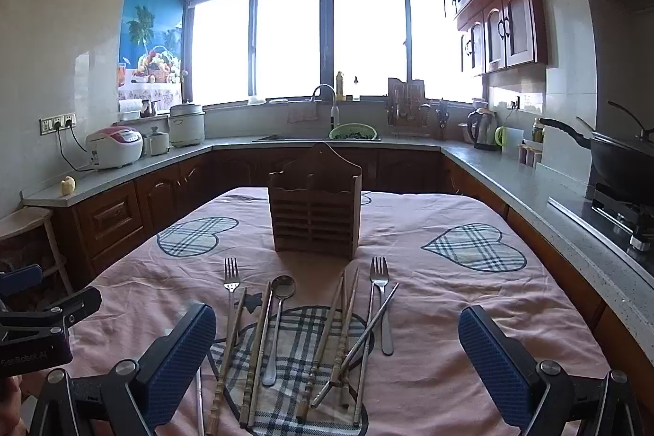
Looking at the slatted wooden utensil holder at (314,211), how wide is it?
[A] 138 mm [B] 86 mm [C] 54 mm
A
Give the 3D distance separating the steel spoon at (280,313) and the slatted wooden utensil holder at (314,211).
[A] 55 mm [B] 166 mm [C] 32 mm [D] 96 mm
B
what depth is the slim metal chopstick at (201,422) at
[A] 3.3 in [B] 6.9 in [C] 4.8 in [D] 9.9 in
B
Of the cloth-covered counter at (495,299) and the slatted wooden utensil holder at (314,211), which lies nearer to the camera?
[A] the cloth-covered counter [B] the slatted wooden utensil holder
A
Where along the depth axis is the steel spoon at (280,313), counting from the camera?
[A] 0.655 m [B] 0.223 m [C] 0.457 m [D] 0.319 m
D
